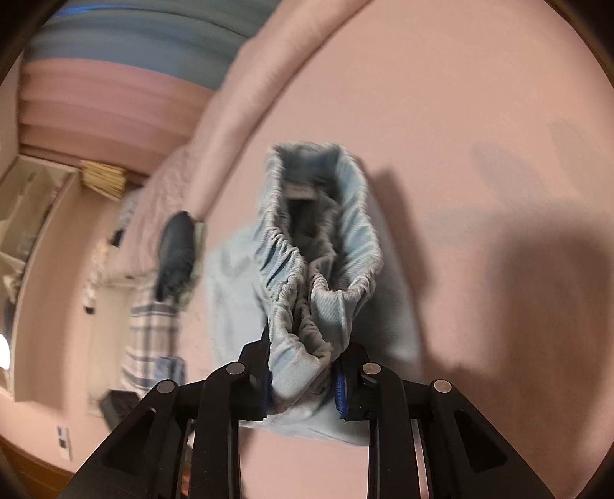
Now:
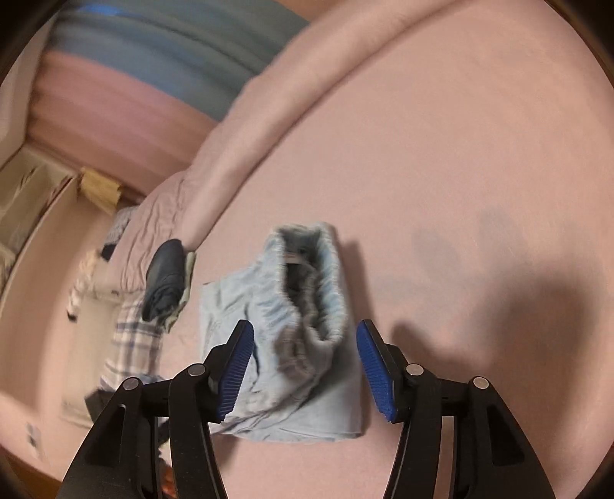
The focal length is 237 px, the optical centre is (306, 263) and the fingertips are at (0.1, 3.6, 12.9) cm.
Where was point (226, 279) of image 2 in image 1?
[232, 240]
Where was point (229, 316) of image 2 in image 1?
[238, 283]
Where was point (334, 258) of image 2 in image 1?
[362, 179]
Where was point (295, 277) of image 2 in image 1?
[310, 217]
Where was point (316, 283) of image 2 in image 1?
[338, 218]
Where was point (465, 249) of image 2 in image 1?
[543, 163]
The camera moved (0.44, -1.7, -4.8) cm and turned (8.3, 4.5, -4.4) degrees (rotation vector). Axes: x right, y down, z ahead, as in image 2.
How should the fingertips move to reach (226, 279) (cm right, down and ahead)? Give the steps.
In image 1: (232, 240)
Lens distortion: too large to triangulate
Estimated depth: about 24.9 cm
Right of the camera: about -8.8 cm
Down from the camera: about 1.8 cm
From the fingertips = (right, down, depth) - fingertips = (-8.8, 1.8, 24.9) - (0.1, 3.6, 12.9) = (-8.9, -1.8, 12.0) cm
Between the fingers? no
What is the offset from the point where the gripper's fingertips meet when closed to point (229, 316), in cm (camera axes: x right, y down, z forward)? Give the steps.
In image 1: (238, 283)
Lens distortion: too large to triangulate
Estimated depth: about 21.6 cm
Right of the camera: about -7.4 cm
Down from the camera: about 5.1 cm
From the fingertips = (right, down, depth) - fingertips = (-7.4, 5.1, 21.6) - (0.1, 3.6, 12.9) = (-7.5, 1.5, 8.7) cm
Between the fingers? no
